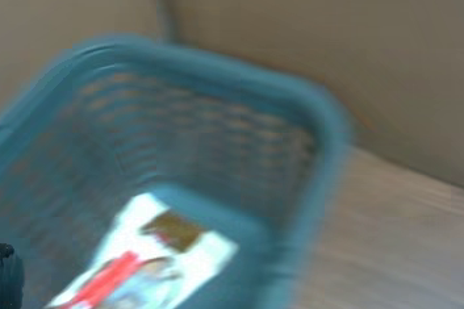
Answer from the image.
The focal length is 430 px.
The separation between the fingertips and the grey basket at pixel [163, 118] measures 16.8 in.
